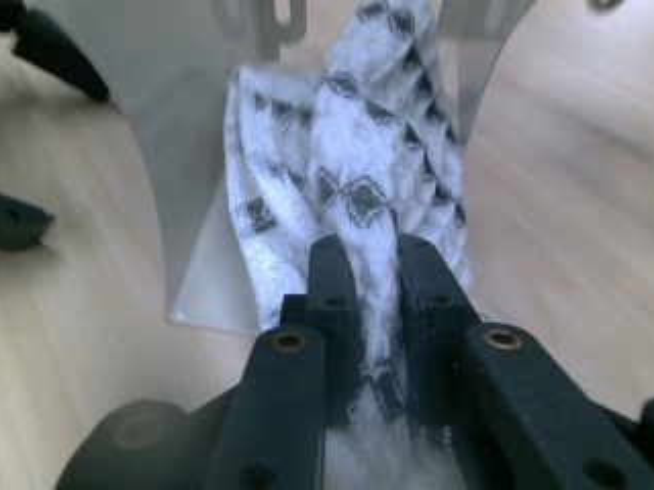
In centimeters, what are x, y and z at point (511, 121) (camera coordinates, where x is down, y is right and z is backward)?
(-5.5, 8.2, -19.6)

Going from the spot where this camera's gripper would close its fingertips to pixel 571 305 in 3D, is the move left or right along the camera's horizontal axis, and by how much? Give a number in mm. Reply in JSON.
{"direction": "right", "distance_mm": 72}

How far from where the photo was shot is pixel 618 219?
166 mm

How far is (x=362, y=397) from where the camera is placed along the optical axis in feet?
0.27

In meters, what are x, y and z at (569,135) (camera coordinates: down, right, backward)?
(-0.047, 0.105, -0.191)

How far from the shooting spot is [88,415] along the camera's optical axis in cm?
12.9

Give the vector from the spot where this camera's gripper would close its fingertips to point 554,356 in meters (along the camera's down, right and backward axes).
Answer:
(0.028, 0.061, -0.024)

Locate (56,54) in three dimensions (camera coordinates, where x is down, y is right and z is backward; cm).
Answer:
(-8.0, -11.3, -18.5)

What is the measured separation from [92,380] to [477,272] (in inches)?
5.05

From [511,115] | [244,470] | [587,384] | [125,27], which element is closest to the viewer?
[244,470]

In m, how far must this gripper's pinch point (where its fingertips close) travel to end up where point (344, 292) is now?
0.03

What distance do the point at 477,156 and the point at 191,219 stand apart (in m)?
0.12

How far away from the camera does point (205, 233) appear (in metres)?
0.16

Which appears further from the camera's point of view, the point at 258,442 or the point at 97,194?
the point at 97,194

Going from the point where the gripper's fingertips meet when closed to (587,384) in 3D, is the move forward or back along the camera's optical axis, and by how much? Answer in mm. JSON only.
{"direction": "forward", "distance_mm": 20}

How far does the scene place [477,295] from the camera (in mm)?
149

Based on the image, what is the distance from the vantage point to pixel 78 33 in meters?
0.09

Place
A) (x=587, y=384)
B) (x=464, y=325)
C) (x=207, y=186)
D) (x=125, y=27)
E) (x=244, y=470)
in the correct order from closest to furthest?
(x=244, y=470) < (x=464, y=325) < (x=125, y=27) < (x=587, y=384) < (x=207, y=186)

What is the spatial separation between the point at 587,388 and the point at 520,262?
45 millimetres

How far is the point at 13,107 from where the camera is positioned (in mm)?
204

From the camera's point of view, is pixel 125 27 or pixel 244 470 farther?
pixel 125 27

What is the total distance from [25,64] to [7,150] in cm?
6.1

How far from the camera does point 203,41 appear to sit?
5.71 inches

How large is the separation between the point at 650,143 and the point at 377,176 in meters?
0.15

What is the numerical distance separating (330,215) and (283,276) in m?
0.02

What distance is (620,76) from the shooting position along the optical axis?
21.3 cm
